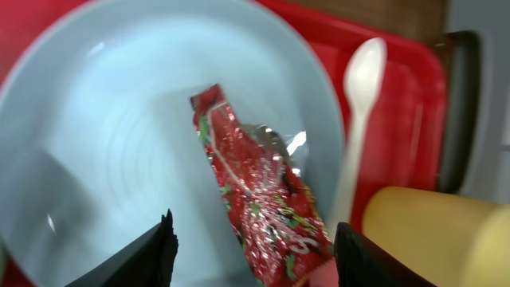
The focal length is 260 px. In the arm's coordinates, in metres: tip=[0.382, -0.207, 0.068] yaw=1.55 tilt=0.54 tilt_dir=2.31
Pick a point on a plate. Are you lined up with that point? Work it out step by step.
Plate: at (103, 163)
Going straight down, the gripper lands at: (208, 189)
Offset right in the image ≈ -0.055 m
Offset up in the image ≈ 0.020 m
Image right, in the arm's axes = (cos(yaw), sin(yaw)) = (cos(1.55), sin(1.55)) = (0.021, 1.000)
Image up, in the arm's axes = (-sin(yaw), cos(yaw)) = (-1.000, 0.021)
Move = offset right × image right + offset up × image up = -0.055 × (0.021, 1.000) + 0.020 × (-1.000, 0.021) = (-0.021, -0.055) m
Goal = tip + move = (0.382, -0.207) + (-0.021, -0.055) = (0.361, -0.262) m
Distance to move = √((-0.021)² + (-0.055)²) = 0.059 m
Lined up (within 0.02 m)? 0.059 ≥ 0.02, so no
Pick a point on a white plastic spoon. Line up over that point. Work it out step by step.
White plastic spoon: at (363, 76)
Going straight down, the gripper lands at: (208, 189)
Offset right in the image ≈ 0.112 m
Offset up in the image ≈ 0.074 m
Image right, in the arm's axes = (cos(yaw), sin(yaw)) = (cos(1.55), sin(1.55)) = (0.021, 1.000)
Image up, in the arm's axes = (-sin(yaw), cos(yaw)) = (-1.000, 0.021)
Move = offset right × image right + offset up × image up = 0.112 × (0.021, 1.000) + 0.074 × (-1.000, 0.021) = (-0.072, 0.114) m
Goal = tip + move = (0.382, -0.207) + (-0.072, 0.114) = (0.310, -0.093) m
Distance to move = √((-0.072)² + 0.114²) = 0.135 m
Lined up to begin with (within 0.02 m)? 0.135 ≥ 0.02, so no
